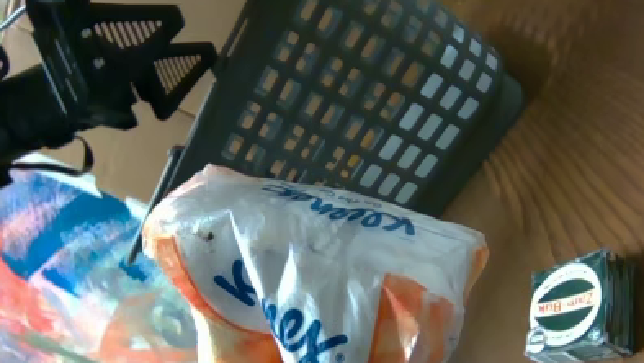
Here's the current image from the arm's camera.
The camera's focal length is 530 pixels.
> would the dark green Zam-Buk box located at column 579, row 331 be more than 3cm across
yes
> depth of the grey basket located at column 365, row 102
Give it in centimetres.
50.0cm
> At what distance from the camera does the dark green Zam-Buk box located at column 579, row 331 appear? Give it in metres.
0.313m
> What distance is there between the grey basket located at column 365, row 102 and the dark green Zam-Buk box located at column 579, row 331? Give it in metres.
0.287m
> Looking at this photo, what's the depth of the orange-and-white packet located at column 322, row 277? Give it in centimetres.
7.8cm
